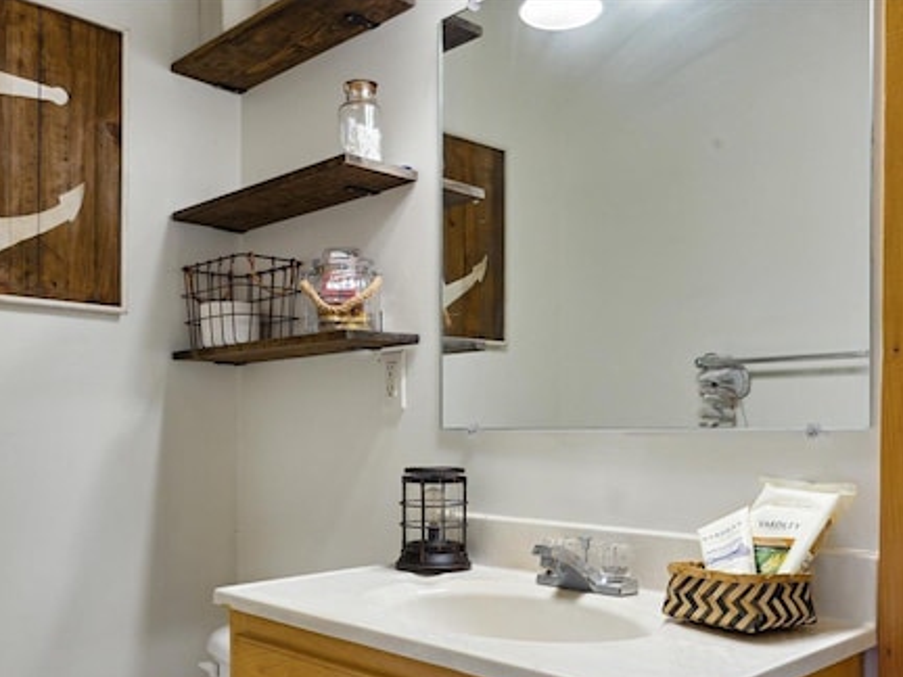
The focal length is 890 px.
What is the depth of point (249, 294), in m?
2.09
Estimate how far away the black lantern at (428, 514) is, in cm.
168.2
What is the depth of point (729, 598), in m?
1.12
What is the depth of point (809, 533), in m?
1.18
